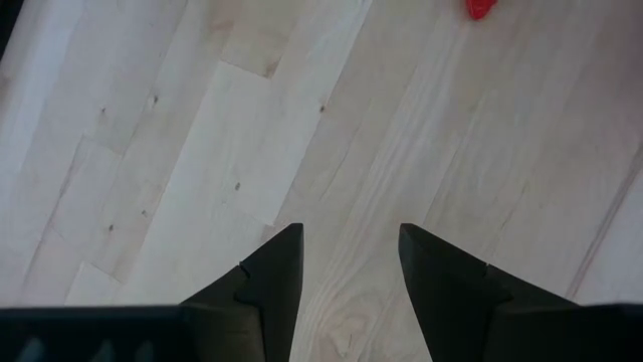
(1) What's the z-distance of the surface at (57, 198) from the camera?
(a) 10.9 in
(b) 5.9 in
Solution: a
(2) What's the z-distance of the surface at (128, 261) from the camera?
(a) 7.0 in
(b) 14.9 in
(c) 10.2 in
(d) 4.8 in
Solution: c
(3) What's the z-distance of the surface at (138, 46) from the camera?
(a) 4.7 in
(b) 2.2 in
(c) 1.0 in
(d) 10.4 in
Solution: d
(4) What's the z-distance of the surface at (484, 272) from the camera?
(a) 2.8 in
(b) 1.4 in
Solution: a
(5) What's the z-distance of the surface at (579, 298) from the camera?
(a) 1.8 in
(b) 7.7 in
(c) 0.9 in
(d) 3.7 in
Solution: b
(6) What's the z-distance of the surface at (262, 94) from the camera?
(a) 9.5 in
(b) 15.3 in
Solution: a
